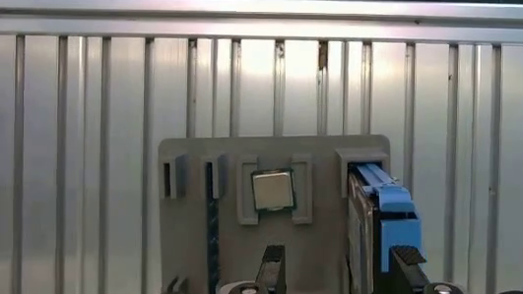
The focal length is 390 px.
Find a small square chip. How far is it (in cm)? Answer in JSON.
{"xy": [273, 190], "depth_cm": 33.6}
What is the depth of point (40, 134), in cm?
35.5
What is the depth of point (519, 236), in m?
0.357
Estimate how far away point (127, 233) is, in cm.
35.6
